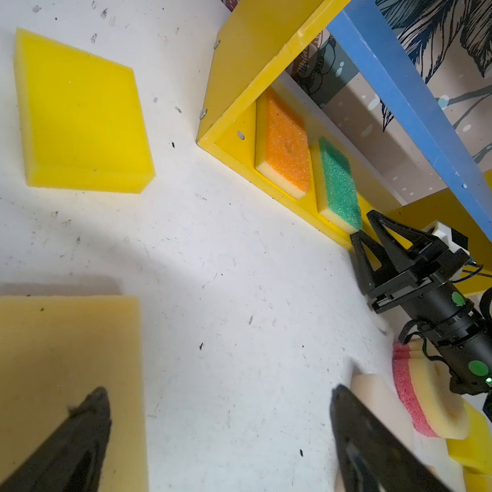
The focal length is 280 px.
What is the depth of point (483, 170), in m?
0.634
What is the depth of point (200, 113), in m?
0.285
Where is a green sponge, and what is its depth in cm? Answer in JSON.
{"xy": [336, 193], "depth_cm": 35.4}
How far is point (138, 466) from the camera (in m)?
0.130
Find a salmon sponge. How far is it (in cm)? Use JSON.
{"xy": [282, 139], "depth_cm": 30.6}
